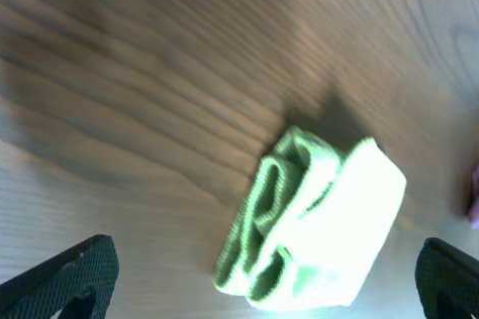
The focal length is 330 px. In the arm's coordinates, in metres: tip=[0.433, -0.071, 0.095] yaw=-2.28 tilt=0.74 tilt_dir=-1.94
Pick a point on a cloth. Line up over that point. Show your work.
Cloth: at (317, 211)
Going straight down, the gripper lands at: (132, 166)
Gap right in the picture ≈ 0.096 m
Gap up in the picture ≈ -0.037 m
Picture right, in the arm's axes = (cos(yaw), sin(yaw)) = (cos(-2.28), sin(-2.28)) = (-0.651, -0.759)
Picture up, in the arm's axes = (-sin(yaw), cos(yaw)) = (0.759, -0.651)
Move = gap right × picture right + gap up × picture up = 0.096 × (-0.651, -0.759) + (-0.037) × (0.759, -0.651) = (-0.091, -0.049) m
Target = tip + move = (0.433, -0.071) + (-0.091, -0.049) = (0.342, -0.120) m
Length of the move = √((-0.091)² + (-0.049)²) = 0.103 m
Lined up already (within 0.02 m)? 0.103 ≥ 0.02, so no
